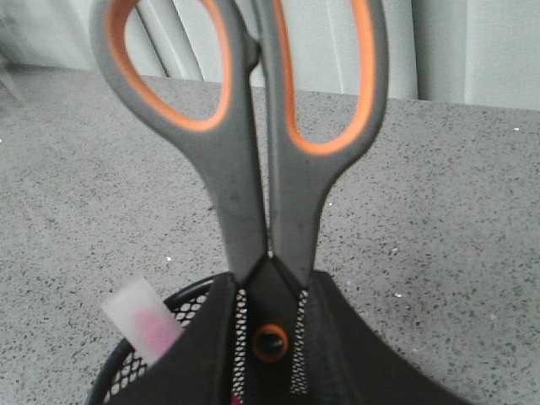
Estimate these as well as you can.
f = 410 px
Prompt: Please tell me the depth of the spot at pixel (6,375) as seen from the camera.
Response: 254 mm.

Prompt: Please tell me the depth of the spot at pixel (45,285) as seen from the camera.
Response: 307 mm.

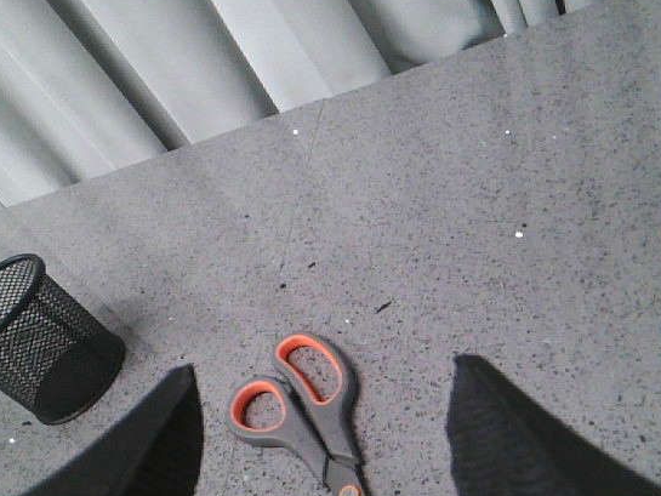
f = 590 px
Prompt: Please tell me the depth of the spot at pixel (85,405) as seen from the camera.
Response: 432 mm.

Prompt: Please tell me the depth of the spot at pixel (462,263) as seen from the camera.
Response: 373 mm.

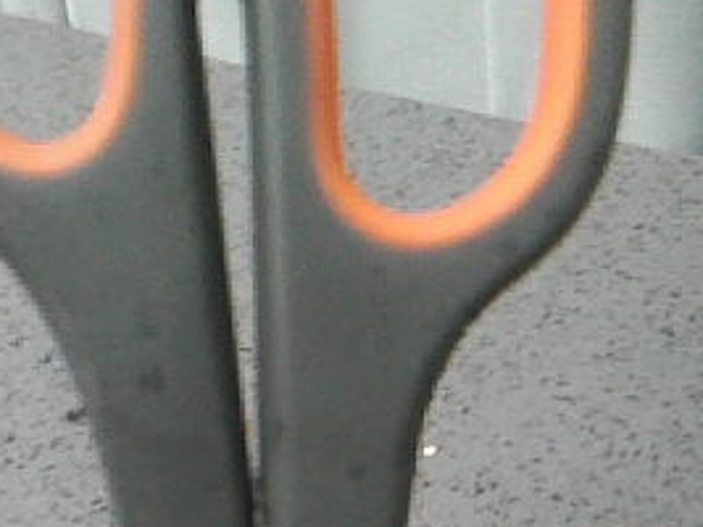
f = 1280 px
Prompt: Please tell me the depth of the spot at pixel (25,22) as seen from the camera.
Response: 548 mm.

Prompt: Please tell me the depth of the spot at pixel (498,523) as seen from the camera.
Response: 287 mm.

